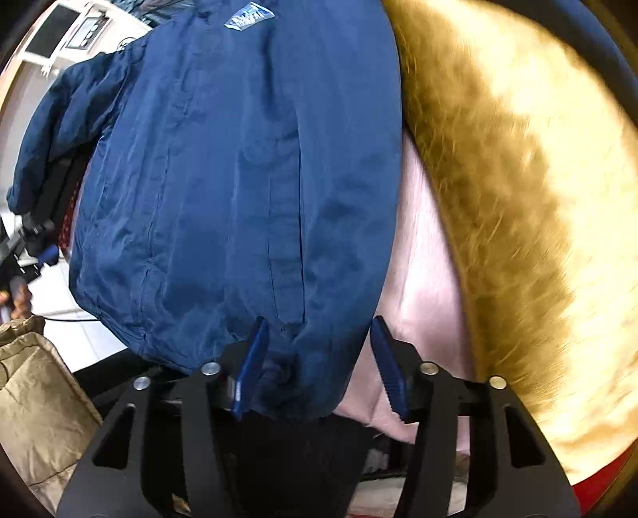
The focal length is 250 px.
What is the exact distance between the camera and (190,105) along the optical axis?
17.9 cm

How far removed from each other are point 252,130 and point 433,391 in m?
0.186

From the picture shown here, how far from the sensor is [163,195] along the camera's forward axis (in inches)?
7.17

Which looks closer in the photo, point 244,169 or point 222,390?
point 222,390

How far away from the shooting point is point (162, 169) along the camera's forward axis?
7.30 inches

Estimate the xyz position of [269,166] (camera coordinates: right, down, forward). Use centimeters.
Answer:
(-3.1, -6.2, 15.3)

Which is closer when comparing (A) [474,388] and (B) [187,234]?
(A) [474,388]

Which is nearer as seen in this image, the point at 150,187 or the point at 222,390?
the point at 222,390

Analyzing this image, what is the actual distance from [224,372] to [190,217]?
13.6cm

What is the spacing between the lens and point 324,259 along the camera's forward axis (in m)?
0.138

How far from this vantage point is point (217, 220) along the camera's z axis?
165 millimetres

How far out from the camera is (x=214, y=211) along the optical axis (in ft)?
0.544

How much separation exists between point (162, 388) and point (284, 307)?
89mm

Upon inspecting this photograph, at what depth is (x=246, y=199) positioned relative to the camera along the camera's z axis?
0.519 ft

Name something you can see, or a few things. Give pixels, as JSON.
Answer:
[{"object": "small label", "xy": [249, 14]}, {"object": "beige bag", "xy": [36, 391]}, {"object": "golden-yellow fuzzy cloth", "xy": [538, 199]}]

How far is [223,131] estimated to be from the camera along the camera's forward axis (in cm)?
16.8

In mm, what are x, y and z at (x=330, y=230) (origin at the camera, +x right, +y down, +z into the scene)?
(8, -16, 136)

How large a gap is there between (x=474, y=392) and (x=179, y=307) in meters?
0.200
